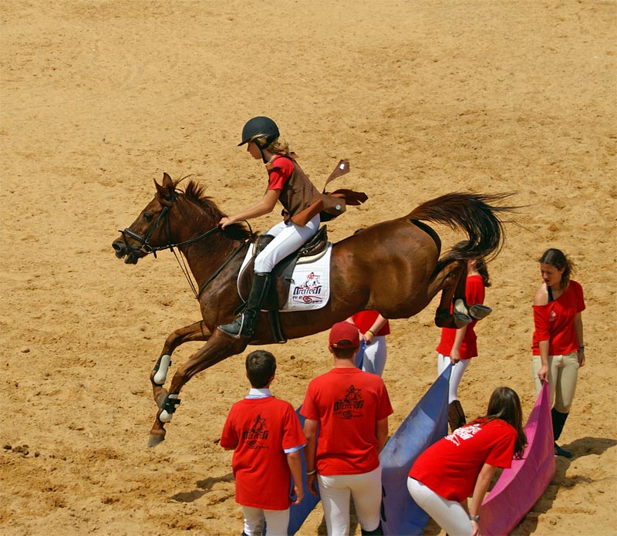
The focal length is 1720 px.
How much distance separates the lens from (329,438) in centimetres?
1298

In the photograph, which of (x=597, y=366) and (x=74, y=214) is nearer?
(x=597, y=366)

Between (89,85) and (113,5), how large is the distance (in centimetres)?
603

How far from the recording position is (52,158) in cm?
3195

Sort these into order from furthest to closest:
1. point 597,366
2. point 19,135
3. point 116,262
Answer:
point 19,135 → point 116,262 → point 597,366

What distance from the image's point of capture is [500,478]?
51.8 feet

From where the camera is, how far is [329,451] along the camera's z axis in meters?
13.0

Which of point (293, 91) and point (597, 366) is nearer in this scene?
point (597, 366)

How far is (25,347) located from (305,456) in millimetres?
9491

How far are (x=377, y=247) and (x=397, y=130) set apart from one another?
16.2 metres

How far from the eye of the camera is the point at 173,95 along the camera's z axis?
3619 centimetres

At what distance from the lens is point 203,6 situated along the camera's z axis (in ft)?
140

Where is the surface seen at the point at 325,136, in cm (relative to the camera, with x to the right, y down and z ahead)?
(33, -253, 3316)

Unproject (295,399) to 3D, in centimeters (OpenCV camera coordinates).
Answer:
(-15, 159, 2080)

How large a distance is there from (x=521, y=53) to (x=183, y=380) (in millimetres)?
22506

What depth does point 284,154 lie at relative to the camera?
17.2 metres

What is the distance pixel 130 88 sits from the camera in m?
36.8

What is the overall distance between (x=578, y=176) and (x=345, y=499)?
17826 mm

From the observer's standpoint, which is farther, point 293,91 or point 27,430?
point 293,91

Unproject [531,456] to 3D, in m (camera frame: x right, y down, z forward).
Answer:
(2.03, 1.72, 15.70)

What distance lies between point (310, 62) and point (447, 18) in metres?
4.67

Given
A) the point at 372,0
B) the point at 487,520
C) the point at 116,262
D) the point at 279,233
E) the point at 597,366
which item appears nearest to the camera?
the point at 487,520

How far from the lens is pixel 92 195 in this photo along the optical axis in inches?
1184
